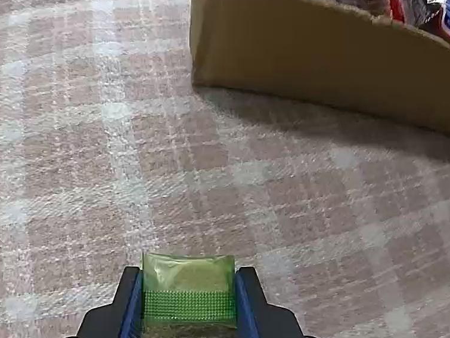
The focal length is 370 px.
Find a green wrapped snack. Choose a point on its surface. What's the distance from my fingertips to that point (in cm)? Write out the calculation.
Where the fingertips would meet: pixel (188, 278), depth ≈ 13.1 cm
Green wrapped snack: pixel (188, 291), depth ≈ 12.4 cm
Forward = object depth − fingertip depth = 12.4 − 13.1 = -0.7 cm
Right of the fingertips ≈ 0.0 cm
Down from the fingertips ≈ 0.3 cm
Straight-line distance = √(forward² + right² + down²) = √((-0.7)² + 0.0² + 0.3²) = 0.8 cm
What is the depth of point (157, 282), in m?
0.125
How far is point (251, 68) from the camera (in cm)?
15.1
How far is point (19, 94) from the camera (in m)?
0.158
